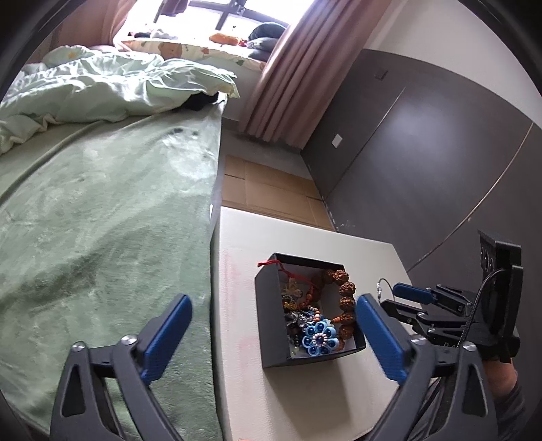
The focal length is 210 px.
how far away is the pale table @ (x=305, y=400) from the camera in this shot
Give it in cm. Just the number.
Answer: 17.6
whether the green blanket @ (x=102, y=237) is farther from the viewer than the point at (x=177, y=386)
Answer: yes
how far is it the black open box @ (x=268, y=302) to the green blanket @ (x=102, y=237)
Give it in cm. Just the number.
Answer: 21.3
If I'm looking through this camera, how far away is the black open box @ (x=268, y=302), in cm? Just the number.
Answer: 20.9
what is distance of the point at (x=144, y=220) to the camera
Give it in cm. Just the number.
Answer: 23.5
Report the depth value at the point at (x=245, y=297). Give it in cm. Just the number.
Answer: 23.7
